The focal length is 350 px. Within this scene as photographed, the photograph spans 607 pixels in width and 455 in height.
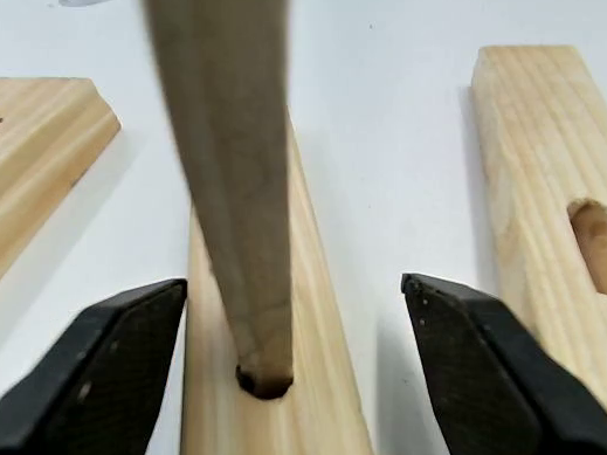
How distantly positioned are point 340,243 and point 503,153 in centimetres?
7.0

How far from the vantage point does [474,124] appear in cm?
17.8

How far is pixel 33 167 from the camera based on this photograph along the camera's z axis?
0.154m

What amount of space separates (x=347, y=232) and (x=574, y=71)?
0.131 meters

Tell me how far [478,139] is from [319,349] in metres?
0.132

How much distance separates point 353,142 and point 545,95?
3.27 inches

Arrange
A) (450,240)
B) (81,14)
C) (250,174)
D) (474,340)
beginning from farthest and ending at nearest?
(81,14)
(450,240)
(474,340)
(250,174)

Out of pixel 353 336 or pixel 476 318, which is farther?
pixel 353 336

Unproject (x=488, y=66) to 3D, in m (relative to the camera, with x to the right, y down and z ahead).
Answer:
(0.087, -0.075, 0.172)

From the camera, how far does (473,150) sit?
168 mm

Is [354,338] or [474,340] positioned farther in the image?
[354,338]

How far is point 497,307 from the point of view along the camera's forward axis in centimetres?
6.9

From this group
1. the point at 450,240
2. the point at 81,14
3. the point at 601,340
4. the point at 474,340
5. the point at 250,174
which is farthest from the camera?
the point at 81,14

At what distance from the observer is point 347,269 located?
130 millimetres

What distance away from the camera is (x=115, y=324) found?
2.57 inches

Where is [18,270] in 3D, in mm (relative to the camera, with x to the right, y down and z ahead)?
(-116, 18, 144)

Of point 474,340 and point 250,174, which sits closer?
point 250,174

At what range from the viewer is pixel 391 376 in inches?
4.15

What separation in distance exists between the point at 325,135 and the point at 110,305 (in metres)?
0.138

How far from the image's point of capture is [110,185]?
17.3 cm

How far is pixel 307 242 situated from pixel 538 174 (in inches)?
3.43

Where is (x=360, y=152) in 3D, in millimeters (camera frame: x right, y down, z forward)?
(27, -36, 172)

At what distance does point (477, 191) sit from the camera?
5.98 inches
